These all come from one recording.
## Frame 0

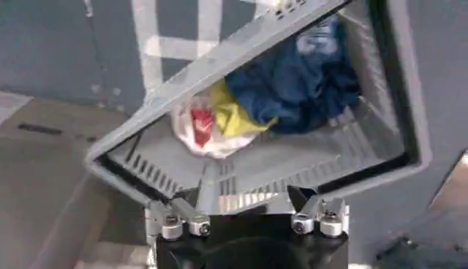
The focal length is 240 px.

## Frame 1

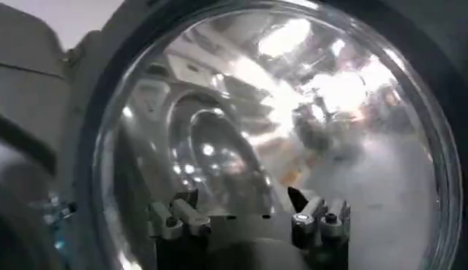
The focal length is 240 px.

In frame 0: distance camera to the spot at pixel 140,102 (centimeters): 40
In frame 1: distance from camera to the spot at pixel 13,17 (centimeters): 44
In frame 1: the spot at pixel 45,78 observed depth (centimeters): 43
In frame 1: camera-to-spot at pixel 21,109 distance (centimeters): 38
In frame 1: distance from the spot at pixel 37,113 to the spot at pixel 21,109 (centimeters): 2
